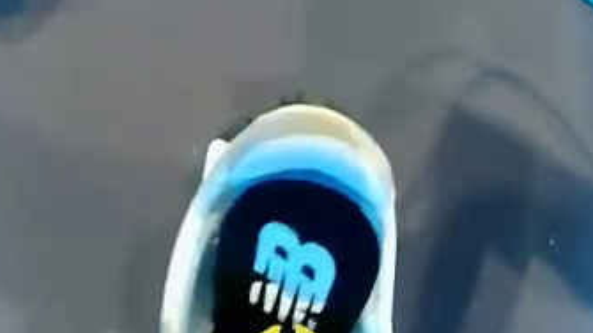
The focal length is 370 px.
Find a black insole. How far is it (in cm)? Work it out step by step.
Pixel: (273, 225)
Edges: (214, 266), (374, 281)
Apparent size = √((374 - 214)² + (281 - 266)²) = 161 px
Actual size ≈ 5.7 cm
Distance = focal length · actual size / apparent size = 370 · 5.7 / 161 = 13.1 cm
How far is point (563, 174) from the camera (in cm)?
24.0
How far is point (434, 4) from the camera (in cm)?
23.2
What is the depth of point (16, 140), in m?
0.20
